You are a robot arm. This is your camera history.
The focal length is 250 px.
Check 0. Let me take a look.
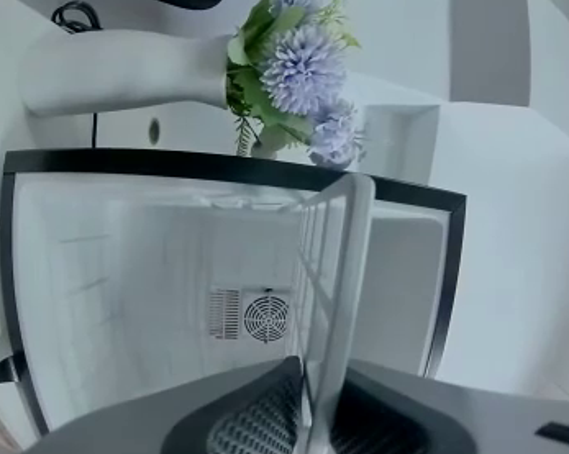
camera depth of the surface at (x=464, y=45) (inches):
17.8
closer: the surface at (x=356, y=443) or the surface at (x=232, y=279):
surface at (x=356, y=443)
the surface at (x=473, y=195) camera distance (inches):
23.4
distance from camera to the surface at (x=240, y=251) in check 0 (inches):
15.2
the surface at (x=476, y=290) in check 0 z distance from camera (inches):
26.5
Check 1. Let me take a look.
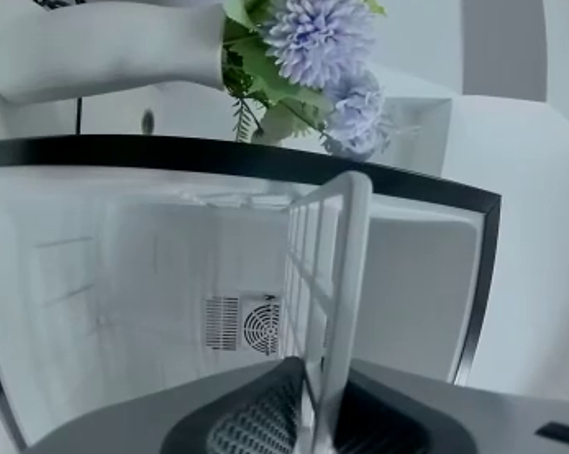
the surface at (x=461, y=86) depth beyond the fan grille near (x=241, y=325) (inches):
4.1
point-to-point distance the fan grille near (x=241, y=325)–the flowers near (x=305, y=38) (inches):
13.9
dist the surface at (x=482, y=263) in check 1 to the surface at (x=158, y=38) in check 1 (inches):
12.3
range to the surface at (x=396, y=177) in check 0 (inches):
27.8
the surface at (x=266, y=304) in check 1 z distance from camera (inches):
14.0
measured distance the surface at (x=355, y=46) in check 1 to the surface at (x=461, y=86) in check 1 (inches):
22.7
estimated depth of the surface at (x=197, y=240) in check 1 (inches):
13.4
